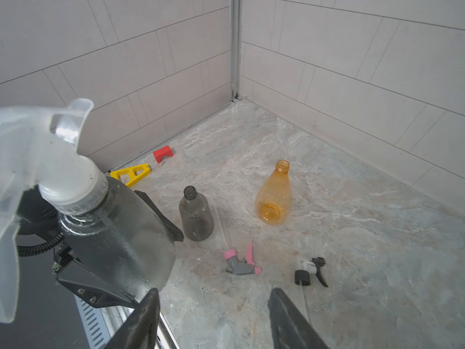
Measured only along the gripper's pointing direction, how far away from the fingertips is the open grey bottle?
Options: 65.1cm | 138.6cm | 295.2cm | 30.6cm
30.6cm
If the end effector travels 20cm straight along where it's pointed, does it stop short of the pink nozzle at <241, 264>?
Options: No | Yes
Yes
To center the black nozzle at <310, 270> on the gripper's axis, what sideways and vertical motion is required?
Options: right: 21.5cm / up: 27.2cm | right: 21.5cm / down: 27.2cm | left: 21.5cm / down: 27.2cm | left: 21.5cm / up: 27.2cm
right: 21.5cm / down: 27.2cm
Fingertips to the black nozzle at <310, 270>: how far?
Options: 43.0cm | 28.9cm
43.0cm
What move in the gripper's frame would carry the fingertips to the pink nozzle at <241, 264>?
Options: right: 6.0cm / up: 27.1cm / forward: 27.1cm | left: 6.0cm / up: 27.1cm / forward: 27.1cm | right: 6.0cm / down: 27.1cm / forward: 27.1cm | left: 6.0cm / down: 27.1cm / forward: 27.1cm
right: 6.0cm / down: 27.1cm / forward: 27.1cm
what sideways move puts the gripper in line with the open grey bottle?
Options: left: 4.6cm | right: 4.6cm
left: 4.6cm
